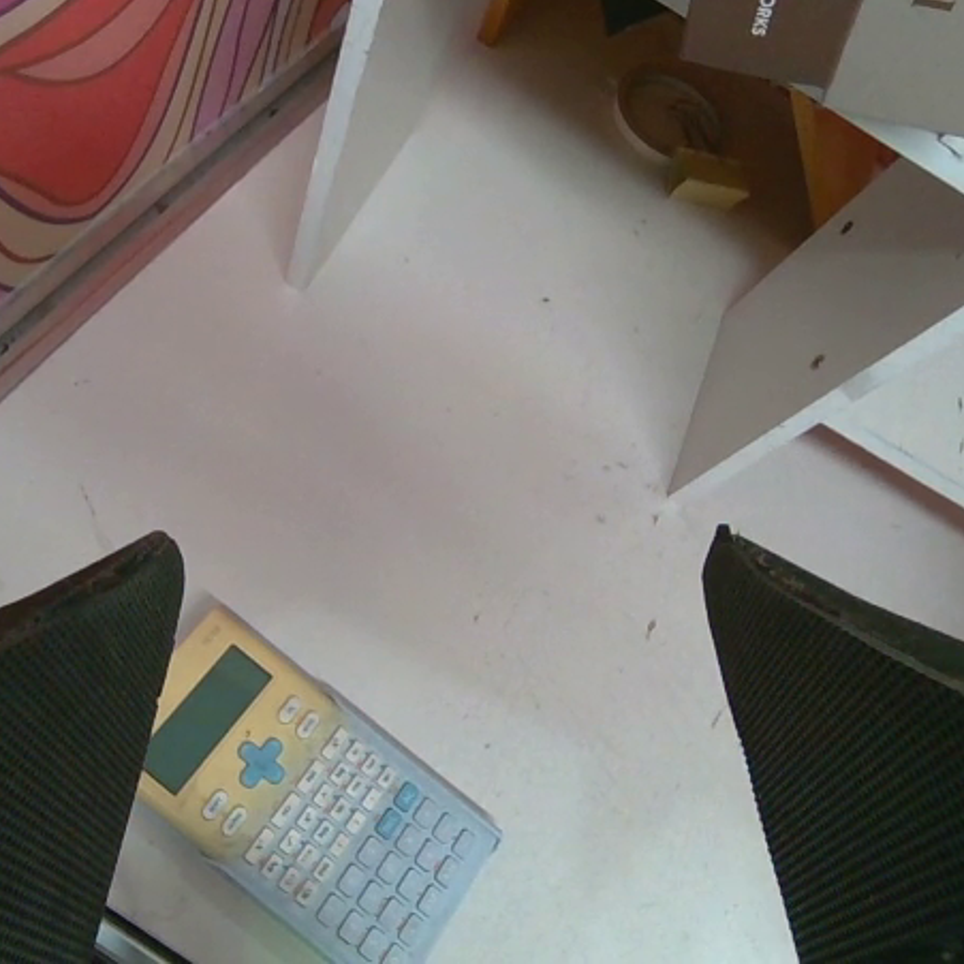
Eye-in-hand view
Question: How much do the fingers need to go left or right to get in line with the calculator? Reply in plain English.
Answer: That's 0.064 m to the left.

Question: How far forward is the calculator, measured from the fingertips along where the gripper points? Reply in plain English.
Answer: About 0.030 m along the axis.

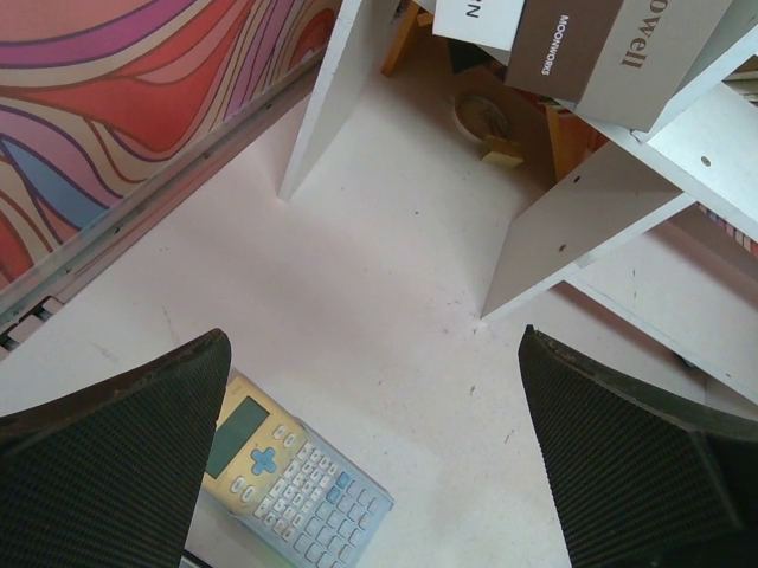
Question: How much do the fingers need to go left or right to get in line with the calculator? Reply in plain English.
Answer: That's 0.054 m to the left.

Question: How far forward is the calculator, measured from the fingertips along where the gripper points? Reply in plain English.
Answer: About 0.016 m along the axis.

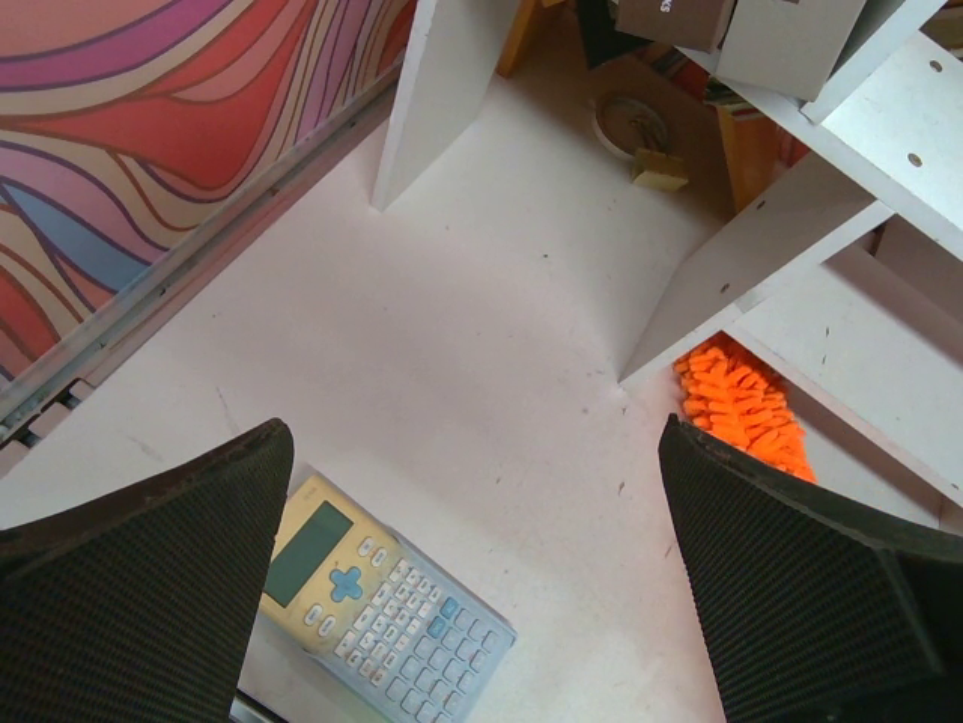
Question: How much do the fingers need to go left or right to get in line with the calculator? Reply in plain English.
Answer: That's 0.049 m to the left.

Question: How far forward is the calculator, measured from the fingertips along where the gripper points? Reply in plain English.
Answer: About 0.018 m along the axis.

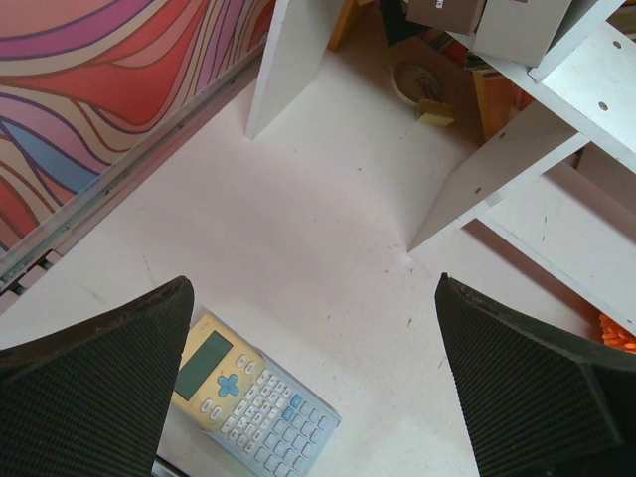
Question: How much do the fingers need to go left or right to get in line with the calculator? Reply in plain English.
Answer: That's 0.061 m to the left.

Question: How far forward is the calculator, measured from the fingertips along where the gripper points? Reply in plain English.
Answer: About 0.024 m along the axis.

